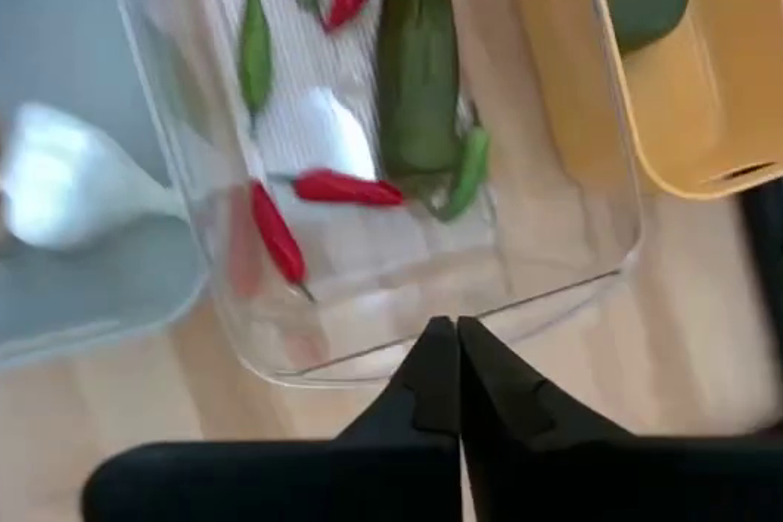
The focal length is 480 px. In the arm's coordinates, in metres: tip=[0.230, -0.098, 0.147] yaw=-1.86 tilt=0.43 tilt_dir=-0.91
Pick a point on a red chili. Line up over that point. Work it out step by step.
Red chili: pixel (325, 185)
Where the gripper would land: (355, 289)
Offset right in the picture ≈ -0.016 m
Offset up in the picture ≈ 0.054 m
Picture right, in the arm's axes = (cos(yaw), sin(yaw)) = (cos(-1.86), sin(-1.86)) = (-0.285, -0.958)
Picture up, in the arm's axes = (-sin(yaw), cos(yaw)) = (0.958, -0.285)
Move = offset right · picture right + offset up · picture up = -0.016 · (-0.285, -0.958) + 0.054 · (0.958, -0.285) = (0.056, 0.000) m
Target = tip + move = (0.230, -0.098) + (0.056, 0.000) = (0.286, -0.098) m
Distance to move = √(0.056² + 0.000²) = 0.056 m
Lined up before moving (within 0.02 m)? 0.056 ≥ 0.02, so no
